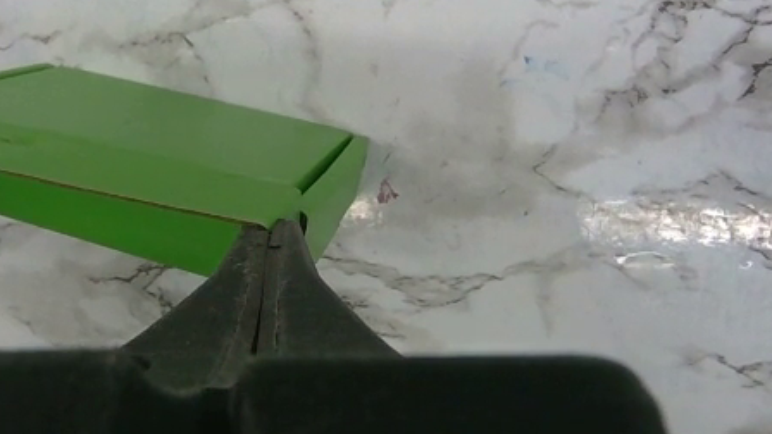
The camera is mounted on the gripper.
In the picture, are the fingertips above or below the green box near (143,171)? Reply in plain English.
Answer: In the picture, the fingertips are below the green box near (143,171).
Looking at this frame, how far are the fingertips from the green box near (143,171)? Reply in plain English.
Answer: 4.3 cm, roughly.
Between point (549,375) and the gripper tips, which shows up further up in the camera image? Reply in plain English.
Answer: In the camera image, the gripper tips appear further up.
